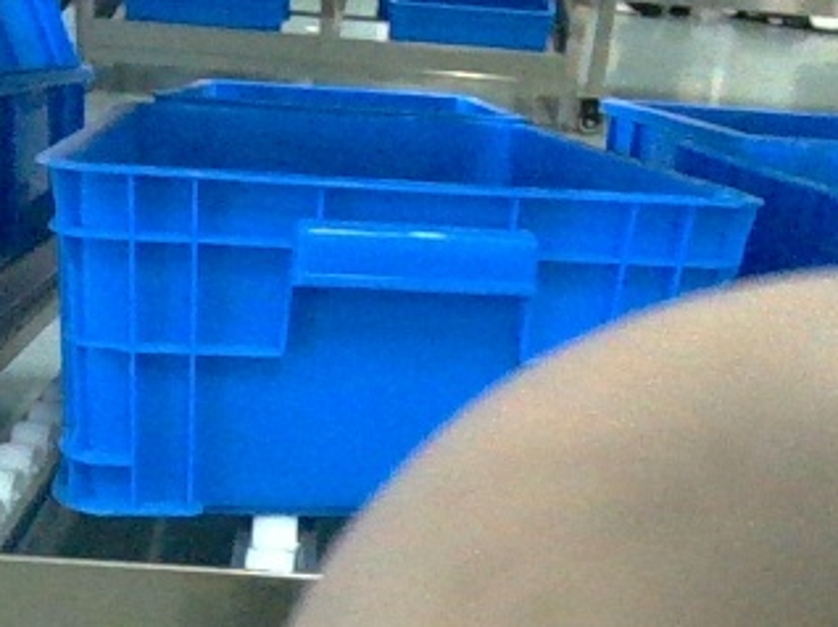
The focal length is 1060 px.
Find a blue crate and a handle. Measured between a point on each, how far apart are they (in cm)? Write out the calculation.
Blue crate: at (299, 285), depth ≈ 44.0 cm
Handle: at (341, 256), depth ≈ 44.4 cm
Gap across the image ≈ 2.2 cm
Depth gap = 44.4 - 44.0 = 0.4 cm
Total distance = √(gap across the image² + depth gap²) = √(2.2² + 0.4²) = 2.2 cm
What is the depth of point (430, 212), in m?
0.468
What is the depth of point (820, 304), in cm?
7.2
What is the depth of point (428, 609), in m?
0.070
